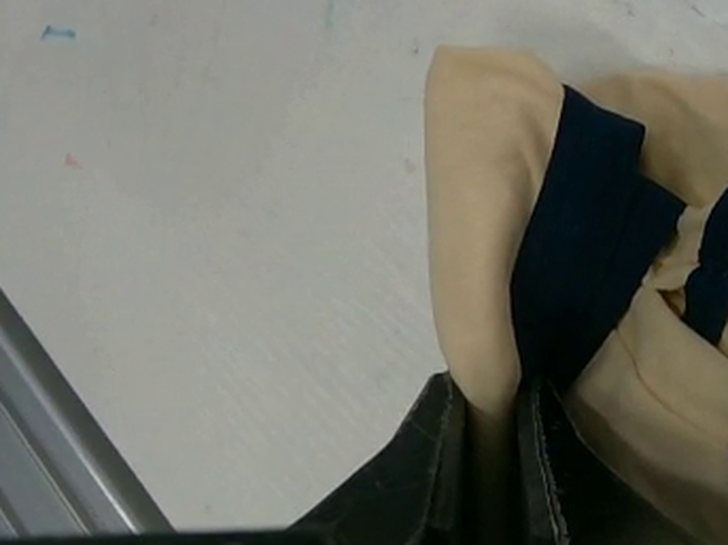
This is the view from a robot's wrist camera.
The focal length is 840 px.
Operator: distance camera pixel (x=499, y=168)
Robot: Approx. 129 millimeters
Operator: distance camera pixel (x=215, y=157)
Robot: Approx. 209 millimeters
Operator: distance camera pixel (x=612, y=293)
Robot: Approx. 127 millimeters
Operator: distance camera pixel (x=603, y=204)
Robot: Approx. 126 millimeters
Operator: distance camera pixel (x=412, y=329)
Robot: Approx. 175 millimeters
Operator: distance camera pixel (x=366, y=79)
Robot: Approx. 177 millimeters
